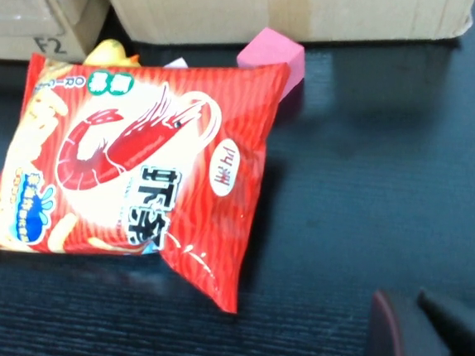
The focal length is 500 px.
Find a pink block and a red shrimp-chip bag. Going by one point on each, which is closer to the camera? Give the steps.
Pink block: pixel (270, 47), depth ≈ 38.2 cm
Red shrimp-chip bag: pixel (131, 161), depth ≈ 31.1 cm
Depths: 31.1 < 38.2
Closer: red shrimp-chip bag
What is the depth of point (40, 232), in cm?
33.2
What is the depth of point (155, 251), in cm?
35.4
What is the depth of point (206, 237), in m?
0.295
